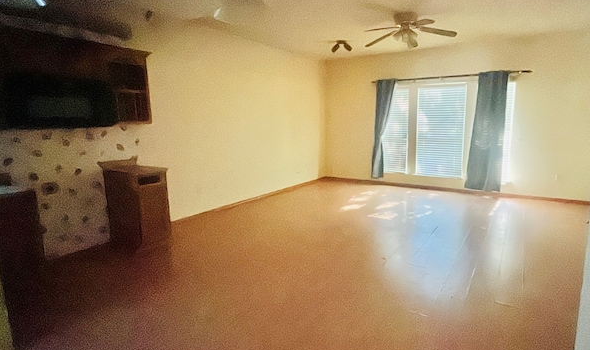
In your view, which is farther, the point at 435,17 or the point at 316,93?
the point at 316,93

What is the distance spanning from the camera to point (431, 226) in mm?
3793

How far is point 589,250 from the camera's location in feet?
2.73

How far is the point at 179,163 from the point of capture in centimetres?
405

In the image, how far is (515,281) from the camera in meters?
2.50

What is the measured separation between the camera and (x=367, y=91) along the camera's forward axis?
6217 mm

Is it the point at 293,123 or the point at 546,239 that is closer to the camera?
the point at 546,239

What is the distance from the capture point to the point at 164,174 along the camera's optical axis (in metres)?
3.30

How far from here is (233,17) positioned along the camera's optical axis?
9.24 ft

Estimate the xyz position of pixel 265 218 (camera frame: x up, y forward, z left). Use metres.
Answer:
(-0.56, 4.27, 0.38)

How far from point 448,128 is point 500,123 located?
2.57 feet

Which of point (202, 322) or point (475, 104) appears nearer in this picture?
point (202, 322)

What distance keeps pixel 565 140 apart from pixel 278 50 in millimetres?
4515

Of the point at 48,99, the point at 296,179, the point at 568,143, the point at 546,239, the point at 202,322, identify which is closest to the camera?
the point at 202,322

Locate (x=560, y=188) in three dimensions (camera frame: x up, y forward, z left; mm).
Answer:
(-199, 4791, -3932)

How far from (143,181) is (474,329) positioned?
114 inches

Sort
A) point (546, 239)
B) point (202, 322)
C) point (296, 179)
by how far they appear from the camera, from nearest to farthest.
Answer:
point (202, 322) → point (546, 239) → point (296, 179)

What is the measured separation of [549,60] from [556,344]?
438 cm

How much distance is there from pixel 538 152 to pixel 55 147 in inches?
240

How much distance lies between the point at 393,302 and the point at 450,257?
1.01 metres

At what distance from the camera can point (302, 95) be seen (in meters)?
6.05

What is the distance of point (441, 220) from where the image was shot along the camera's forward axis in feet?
13.2

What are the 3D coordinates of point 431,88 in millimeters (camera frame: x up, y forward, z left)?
(1484, 5569, -2342)
